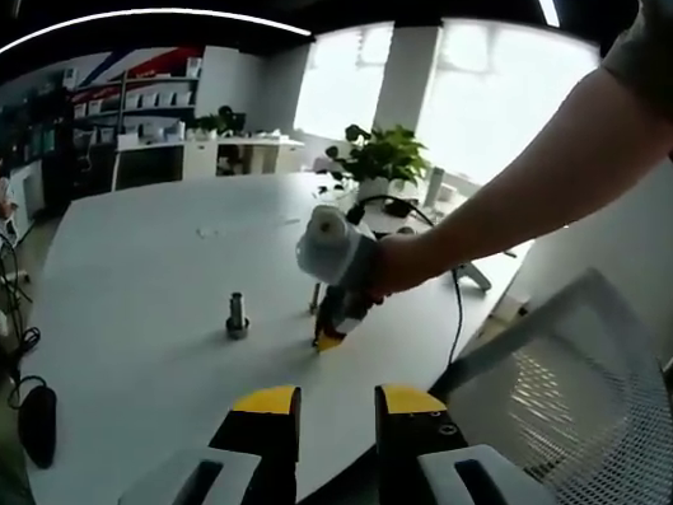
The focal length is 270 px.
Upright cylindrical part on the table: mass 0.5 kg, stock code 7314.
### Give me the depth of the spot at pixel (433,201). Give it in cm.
128 cm

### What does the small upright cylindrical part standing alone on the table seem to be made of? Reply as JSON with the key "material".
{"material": "metal"}

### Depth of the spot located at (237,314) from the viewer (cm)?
34 cm

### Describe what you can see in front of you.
A person's arm reaches over a white table holding a handheld gripper device near a small metal part, in an office-like room with bright windows, plants and shelves.

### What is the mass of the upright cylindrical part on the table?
0.5 kg

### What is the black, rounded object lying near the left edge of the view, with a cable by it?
A computer mouse

